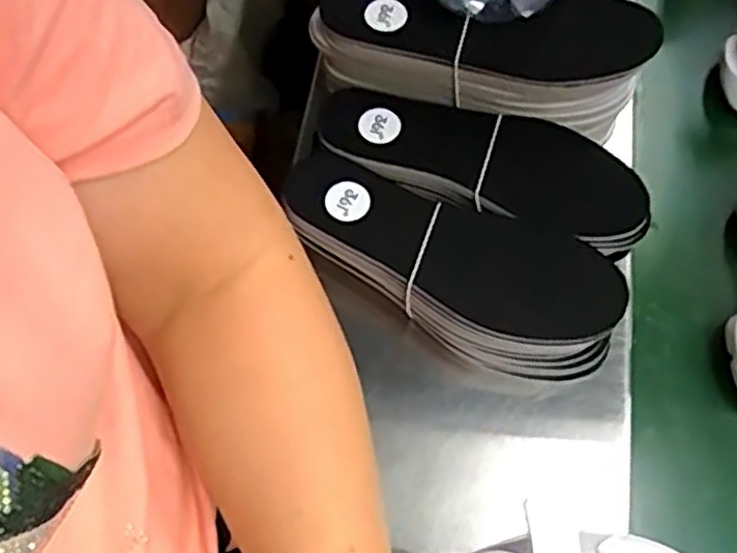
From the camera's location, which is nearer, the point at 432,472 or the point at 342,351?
the point at 342,351

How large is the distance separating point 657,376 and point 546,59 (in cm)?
21.5

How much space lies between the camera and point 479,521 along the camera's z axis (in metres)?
0.415

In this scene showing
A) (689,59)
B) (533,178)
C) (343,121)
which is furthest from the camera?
(689,59)

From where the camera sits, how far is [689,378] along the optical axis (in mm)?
487

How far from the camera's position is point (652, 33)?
1.498 feet

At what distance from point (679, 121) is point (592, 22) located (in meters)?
0.166

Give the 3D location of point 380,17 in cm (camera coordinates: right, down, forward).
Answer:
(0.8, -16.5, 47.5)

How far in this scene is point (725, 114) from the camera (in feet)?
1.851

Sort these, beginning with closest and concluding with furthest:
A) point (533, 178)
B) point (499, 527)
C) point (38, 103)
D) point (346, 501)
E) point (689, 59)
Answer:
point (38, 103), point (346, 501), point (499, 527), point (533, 178), point (689, 59)

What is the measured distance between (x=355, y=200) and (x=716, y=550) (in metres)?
0.290

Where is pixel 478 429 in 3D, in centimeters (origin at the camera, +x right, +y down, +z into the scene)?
(6.7, 9.2, 45.1)

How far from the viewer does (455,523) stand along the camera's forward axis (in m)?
0.418

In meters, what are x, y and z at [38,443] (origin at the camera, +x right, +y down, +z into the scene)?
(-0.081, 0.041, 0.183)

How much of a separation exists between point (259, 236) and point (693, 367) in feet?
1.113

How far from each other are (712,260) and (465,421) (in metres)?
0.212

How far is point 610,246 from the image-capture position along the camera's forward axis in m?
0.436

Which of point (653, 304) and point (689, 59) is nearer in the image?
point (653, 304)

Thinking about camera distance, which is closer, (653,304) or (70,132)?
(70,132)

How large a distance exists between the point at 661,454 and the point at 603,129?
215 millimetres

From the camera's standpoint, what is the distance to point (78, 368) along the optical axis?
19.1 centimetres

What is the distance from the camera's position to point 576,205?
44.3cm

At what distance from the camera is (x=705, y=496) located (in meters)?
0.442
